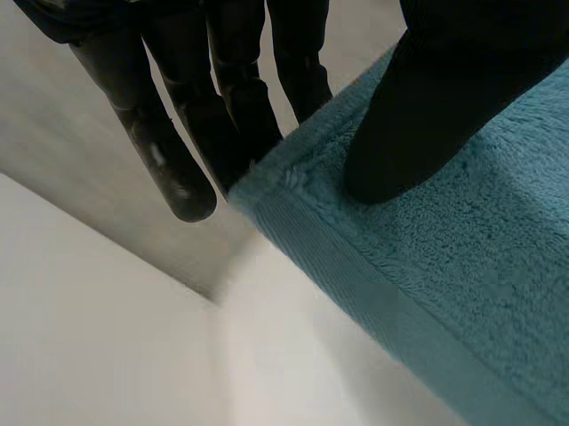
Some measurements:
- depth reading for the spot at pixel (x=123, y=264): 530 millimetres
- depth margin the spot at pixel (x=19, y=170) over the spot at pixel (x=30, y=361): 221 millimetres
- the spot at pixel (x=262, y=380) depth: 364 millimetres
